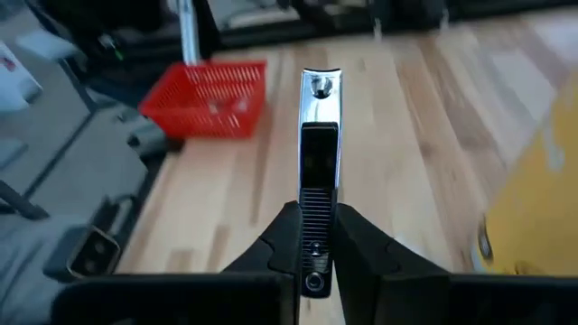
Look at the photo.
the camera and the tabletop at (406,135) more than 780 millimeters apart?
no
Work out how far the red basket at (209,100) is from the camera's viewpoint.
467 millimeters
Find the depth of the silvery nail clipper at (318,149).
95 millimeters
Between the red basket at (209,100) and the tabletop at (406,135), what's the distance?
299 millimeters
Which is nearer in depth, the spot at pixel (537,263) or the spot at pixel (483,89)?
the spot at pixel (537,263)
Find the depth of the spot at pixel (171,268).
286 millimeters
